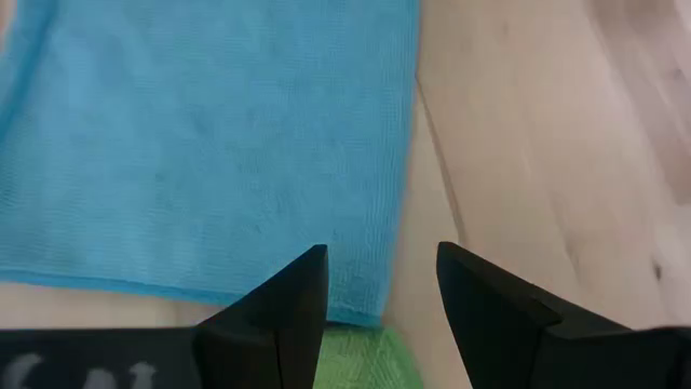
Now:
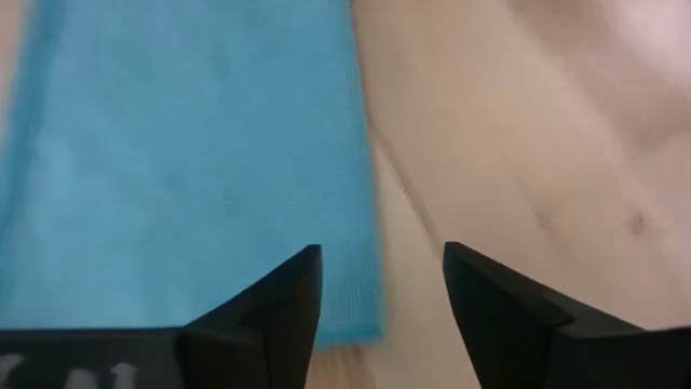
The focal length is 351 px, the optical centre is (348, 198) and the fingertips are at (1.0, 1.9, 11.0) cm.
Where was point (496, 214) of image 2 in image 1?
[527, 232]
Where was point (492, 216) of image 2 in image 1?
[523, 234]
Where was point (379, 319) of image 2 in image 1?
[381, 310]
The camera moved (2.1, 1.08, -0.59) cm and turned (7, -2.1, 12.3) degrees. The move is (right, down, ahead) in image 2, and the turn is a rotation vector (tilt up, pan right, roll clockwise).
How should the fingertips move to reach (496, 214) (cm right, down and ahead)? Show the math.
In image 1: (527, 232)
Lens distortion: small
Without the rotation = (527, 232) rotated by (-7, 2.1, -12.3) degrees = (554, 235)
Disparity in x = 554 - 496 = 58 px
Pixels from centre = 554 - 348 = 206 px
Depth = (focal length × move right - pixels from centre × move ahead) / disparity = (351 × 2.1 - 206 × (-0.59)) / 58 = (737.1 - (-121.54)) / 58 = 858.64 / 58 = 14.8 cm
Right of the camera = (x - centre x) × depth / focal length = (496 - 348) × 14.8 / 351 = 6.2 cm
Down from the camera = (y - centre y) × depth / focal length = (214 - 198) × 14.8 / 351 = 0.7 cm
Offset = (right, down, depth) - fingertips = (6.2, 0.7, 14.8) - (1.0, 1.9, 11.0) = (5.2, -1.2, 3.8) cm
If I closed now, would that point be between the fingertips? no
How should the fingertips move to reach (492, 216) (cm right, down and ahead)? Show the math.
In image 1: (523, 234)
Lens distortion: small
Without the rotation = (523, 234) rotated by (-7, 2.1, -12.3) degrees = (550, 238)
Disparity in x = 550 - 492 = 58 px
Pixels from centre = 550 - 348 = 202 px
Depth = (focal length × move right - pixels from centre × move ahead) / disparity = (351 × 2.1 - 202 × (-0.59)) / 58 = (737.1 - (-119.18)) / 58 = 856.28 / 58 = 14.8 cm
Right of the camera = (x - centre x) × depth / focal length = (492 - 348) × 14.8 / 351 = 6.1 cm
Down from the camera = (y - centre y) × depth / focal length = (216 - 198) × 14.8 / 351 = 0.8 cm
Offset = (right, down, depth) - fingertips = (6.1, 0.8, 14.8) - (1.0, 1.9, 11.0) = (5.1, -1.1, 3.8) cm
If I closed now, would that point be between the fingertips? no
